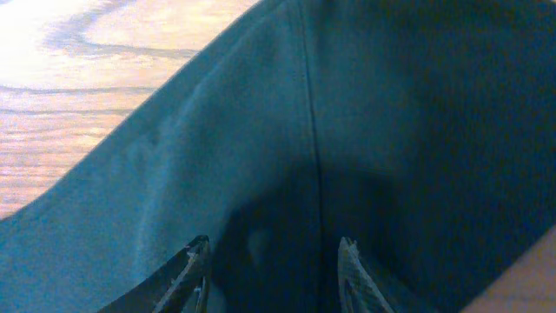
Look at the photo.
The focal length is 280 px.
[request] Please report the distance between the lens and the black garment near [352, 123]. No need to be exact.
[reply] It's about 11 cm away.
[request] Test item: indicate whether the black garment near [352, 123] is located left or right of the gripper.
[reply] From what I can see, right.
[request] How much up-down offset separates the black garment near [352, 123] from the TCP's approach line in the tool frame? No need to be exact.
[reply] A correction of 4 cm up.
